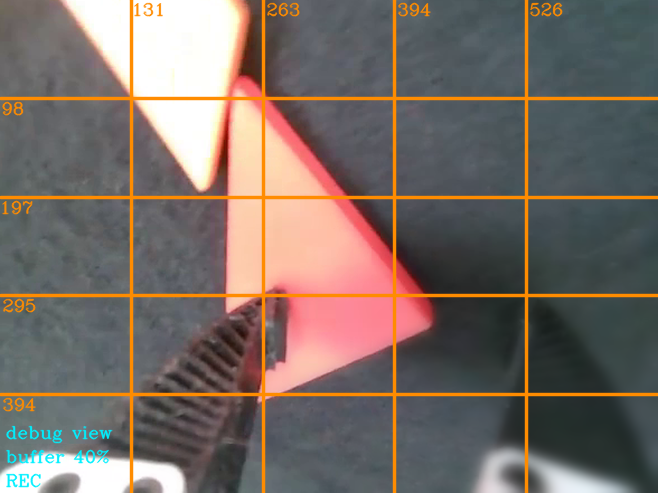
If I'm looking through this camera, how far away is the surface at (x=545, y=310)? roughly 4.4 inches
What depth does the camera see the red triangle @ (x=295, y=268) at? roughly 4.5 inches
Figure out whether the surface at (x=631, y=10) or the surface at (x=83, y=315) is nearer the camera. the surface at (x=631, y=10)
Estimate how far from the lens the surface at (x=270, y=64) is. roughly 3.6 inches
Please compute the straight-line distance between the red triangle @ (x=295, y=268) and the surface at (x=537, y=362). roughly 2.1 inches
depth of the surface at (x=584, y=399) roughly 3.6 inches
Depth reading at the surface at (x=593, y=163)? roughly 3.8 inches
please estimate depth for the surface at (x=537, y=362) roughly 3.9 inches
